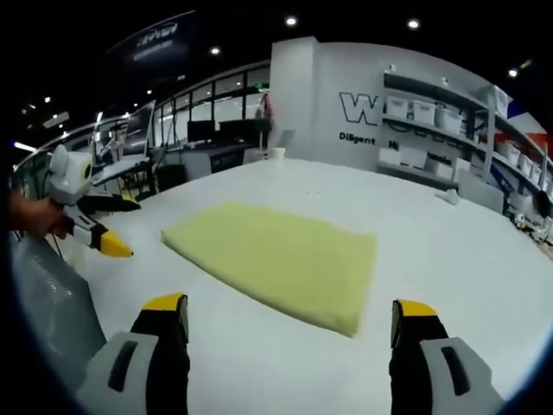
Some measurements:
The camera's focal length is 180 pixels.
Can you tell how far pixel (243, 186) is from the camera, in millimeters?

610 millimeters from the camera.

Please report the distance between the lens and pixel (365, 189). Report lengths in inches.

It's 25.3 inches away.

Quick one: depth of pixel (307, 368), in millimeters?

The camera is 132 millimeters from pixel (307, 368).

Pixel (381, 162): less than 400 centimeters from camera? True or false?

true

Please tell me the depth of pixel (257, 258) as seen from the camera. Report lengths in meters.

Depth: 0.275 meters.

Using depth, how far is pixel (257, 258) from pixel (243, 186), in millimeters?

389 millimeters

